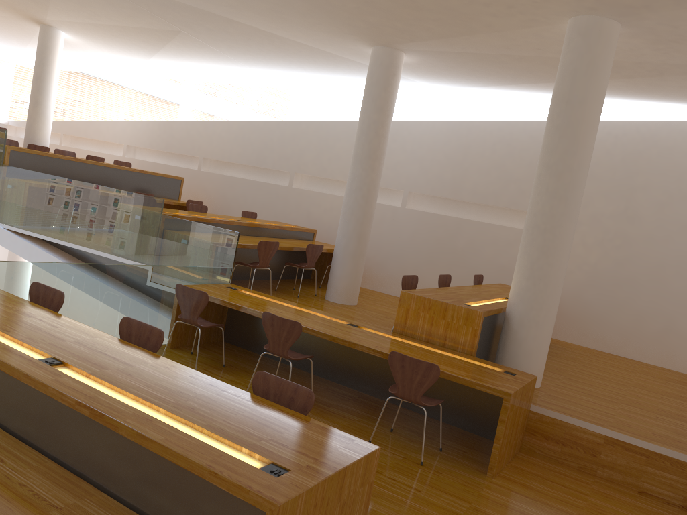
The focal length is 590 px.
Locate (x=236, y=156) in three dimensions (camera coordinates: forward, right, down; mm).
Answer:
(10981, -1975, -1864)

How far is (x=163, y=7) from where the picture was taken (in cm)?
815

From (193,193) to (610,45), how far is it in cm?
836

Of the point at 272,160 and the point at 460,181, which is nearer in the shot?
the point at 460,181

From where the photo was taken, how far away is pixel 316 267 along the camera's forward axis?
9.43m

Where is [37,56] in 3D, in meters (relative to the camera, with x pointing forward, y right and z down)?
(10.96, -5.64, -3.70)

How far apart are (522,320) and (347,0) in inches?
141

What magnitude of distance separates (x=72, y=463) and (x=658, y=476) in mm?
3823

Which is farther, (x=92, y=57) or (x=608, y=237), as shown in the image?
(x=92, y=57)

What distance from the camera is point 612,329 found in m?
7.73

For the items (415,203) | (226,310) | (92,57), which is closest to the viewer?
(226,310)

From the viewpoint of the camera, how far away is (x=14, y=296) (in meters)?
4.04

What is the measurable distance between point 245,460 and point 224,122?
9.61m

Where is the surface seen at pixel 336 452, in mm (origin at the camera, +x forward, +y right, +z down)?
(2499, -30, 822)

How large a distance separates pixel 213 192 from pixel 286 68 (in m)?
2.83

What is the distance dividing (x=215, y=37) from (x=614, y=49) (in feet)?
19.8

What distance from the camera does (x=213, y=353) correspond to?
572cm

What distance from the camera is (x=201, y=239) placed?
639cm

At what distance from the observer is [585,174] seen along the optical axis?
16.6ft

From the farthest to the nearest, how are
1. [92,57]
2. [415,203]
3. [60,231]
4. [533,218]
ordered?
1. [92,57]
2. [415,203]
3. [60,231]
4. [533,218]

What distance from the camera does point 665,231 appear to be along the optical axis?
7444 mm

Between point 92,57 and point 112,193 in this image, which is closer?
point 112,193

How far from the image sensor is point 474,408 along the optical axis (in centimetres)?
484
